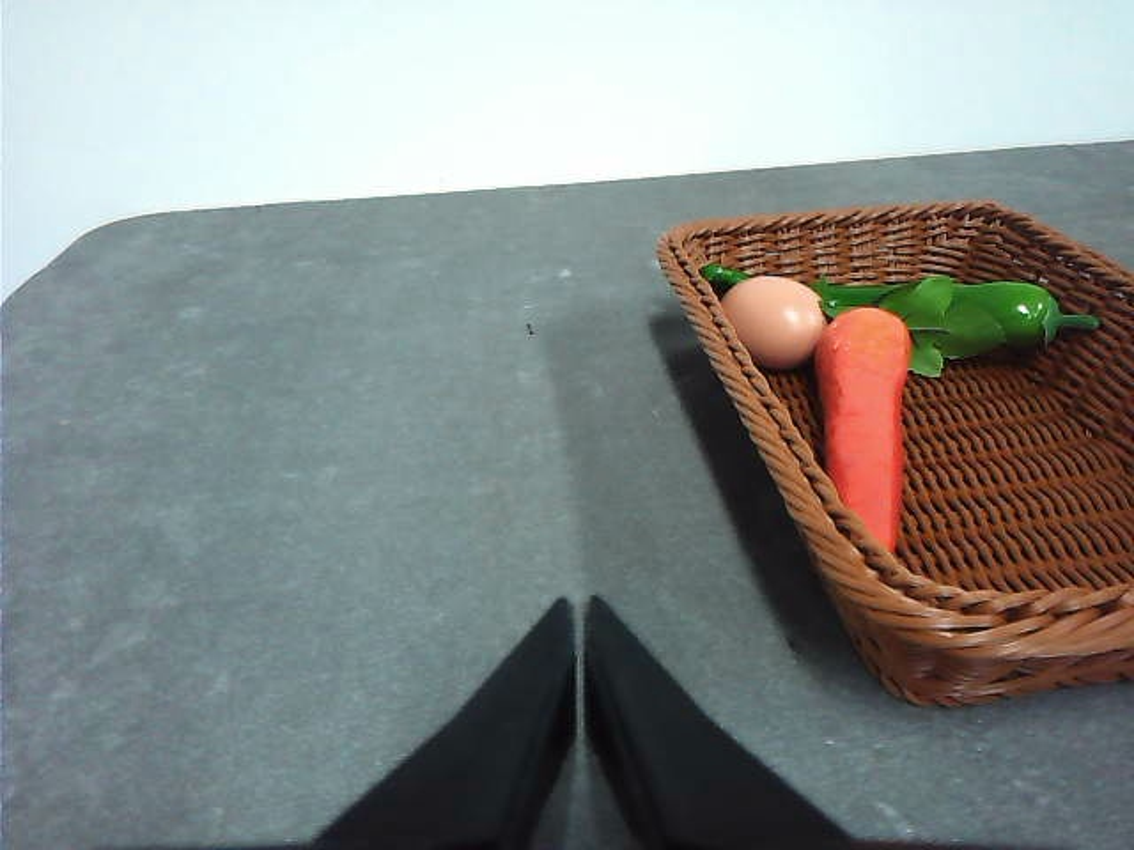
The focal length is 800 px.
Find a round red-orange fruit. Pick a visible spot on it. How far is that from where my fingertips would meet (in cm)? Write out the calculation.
Where the fingertips would meet: at (587, 619), depth ≈ 12.3 cm
Round red-orange fruit: at (775, 319), depth ≈ 37.5 cm
Forward = object depth - fingertip depth = 37.5 - 12.3 = 25.2 cm
Right of the fingertips ≈ 8.9 cm
Down from the fingertips ≈ -7.9 cm
Straight-line distance = sqrt(forward^2 + right^2 + down^2) = sqrt(25.2^2 + 8.9^2 + (-7.9)^2) = 27.9 cm
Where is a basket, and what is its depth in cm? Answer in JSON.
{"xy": [780, 480], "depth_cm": 24.6}
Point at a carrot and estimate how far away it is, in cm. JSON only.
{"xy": [863, 417], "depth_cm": 30.6}
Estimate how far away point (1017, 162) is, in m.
0.717
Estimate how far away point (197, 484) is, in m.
0.354
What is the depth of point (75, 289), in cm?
55.0
